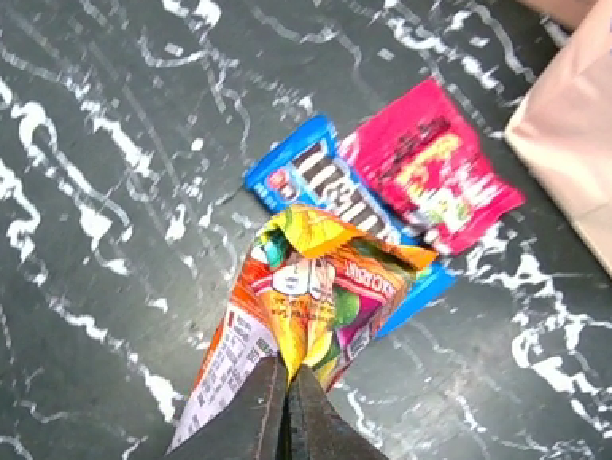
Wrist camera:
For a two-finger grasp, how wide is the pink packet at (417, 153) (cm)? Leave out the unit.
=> 10.2
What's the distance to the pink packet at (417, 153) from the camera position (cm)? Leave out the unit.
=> 40.4
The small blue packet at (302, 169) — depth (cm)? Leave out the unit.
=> 38.0
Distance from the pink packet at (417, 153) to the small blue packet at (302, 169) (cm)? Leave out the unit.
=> 7.9
